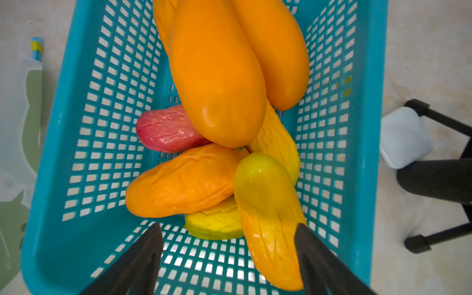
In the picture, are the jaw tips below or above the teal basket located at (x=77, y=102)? Below
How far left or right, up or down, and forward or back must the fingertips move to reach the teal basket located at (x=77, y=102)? Left: 13.5 centimetres, then up: 5.2 centimetres, then forward: 7.8 centimetres
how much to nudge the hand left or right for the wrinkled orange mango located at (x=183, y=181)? Left: 4.6 centimetres
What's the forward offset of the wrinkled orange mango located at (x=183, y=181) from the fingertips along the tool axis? 6.1 centimetres
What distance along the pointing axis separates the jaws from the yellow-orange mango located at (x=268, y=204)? 3.0 centimetres
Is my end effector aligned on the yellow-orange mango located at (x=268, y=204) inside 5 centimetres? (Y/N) Y
